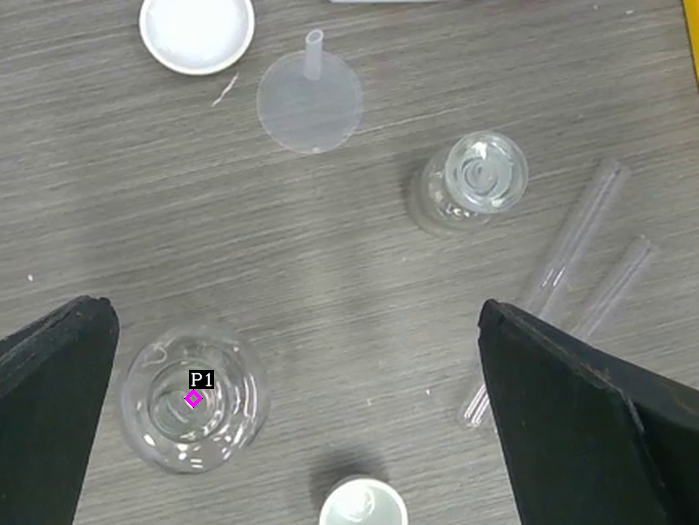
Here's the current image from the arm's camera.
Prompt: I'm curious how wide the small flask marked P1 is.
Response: 0.072 m

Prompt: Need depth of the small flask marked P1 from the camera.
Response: I'd estimate 0.306 m.

